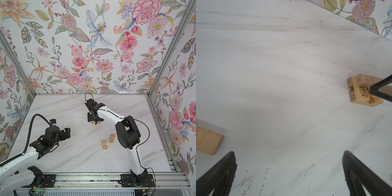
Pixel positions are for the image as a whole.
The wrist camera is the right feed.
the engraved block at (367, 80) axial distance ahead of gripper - 18.4 cm
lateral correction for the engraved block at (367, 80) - right
